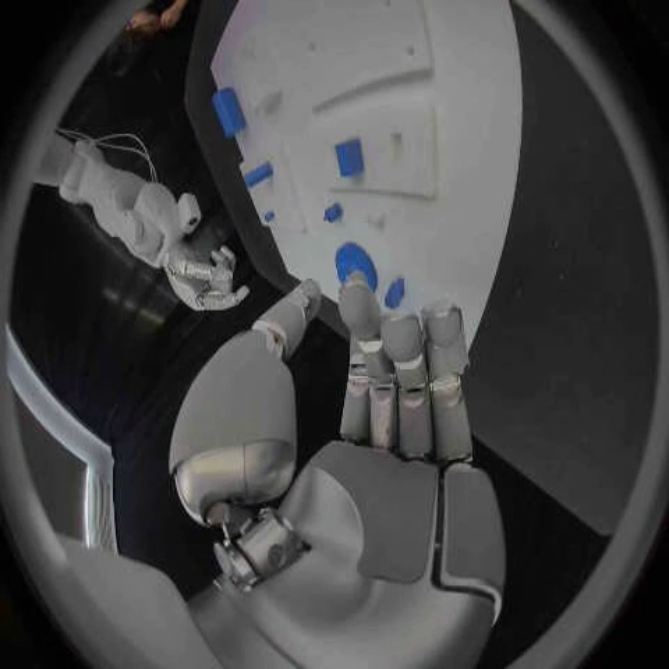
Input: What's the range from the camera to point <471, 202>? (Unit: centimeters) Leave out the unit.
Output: 9.7
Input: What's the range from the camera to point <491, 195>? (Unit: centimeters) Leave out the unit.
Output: 8.4
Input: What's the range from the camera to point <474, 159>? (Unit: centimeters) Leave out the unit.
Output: 7.9
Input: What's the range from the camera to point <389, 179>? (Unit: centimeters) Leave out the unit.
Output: 12.5
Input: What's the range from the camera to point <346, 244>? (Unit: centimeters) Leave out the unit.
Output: 20.8
